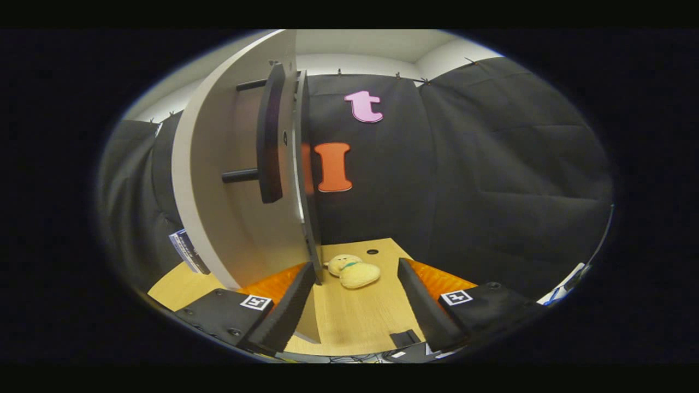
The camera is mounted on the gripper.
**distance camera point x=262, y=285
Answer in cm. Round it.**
Approx. 10cm

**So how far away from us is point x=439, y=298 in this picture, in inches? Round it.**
Approx. 3in

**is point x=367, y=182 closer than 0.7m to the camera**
No

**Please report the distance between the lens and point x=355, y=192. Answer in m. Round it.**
Approx. 0.94m

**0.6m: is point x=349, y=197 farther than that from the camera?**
Yes

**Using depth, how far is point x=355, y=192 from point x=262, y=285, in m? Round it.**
Approx. 0.85m

